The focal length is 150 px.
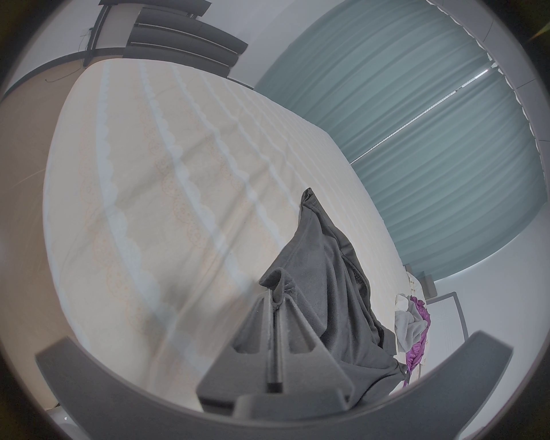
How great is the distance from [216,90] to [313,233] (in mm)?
387

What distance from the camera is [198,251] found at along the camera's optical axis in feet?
0.401

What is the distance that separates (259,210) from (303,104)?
179.4 centimetres

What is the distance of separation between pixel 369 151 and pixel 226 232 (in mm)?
1590

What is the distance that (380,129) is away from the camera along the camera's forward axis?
1075 mm

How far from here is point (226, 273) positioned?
13.0cm

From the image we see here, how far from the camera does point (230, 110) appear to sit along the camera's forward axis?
0.263m

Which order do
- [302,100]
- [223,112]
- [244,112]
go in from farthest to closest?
1. [302,100]
2. [244,112]
3. [223,112]

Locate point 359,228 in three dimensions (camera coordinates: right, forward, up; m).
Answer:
(0.286, 0.458, -0.030)

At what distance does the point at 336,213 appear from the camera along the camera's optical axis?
368 mm

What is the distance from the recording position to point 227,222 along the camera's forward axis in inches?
6.10

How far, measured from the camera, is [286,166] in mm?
299

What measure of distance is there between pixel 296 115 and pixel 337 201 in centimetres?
58.2

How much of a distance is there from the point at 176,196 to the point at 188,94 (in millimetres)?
231

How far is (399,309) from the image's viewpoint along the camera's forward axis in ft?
1.352

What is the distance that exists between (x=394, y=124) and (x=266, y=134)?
1.480 metres

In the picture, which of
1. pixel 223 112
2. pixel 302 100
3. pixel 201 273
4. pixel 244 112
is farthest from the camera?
pixel 302 100

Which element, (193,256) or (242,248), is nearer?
(193,256)

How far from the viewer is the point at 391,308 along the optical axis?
399 millimetres

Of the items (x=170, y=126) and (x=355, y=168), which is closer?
(x=170, y=126)

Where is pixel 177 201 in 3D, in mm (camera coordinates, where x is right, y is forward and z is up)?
(-93, 126, 18)

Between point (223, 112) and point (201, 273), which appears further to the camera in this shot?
point (223, 112)

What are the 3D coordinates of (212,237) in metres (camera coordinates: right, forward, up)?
(-0.060, 0.137, -0.017)
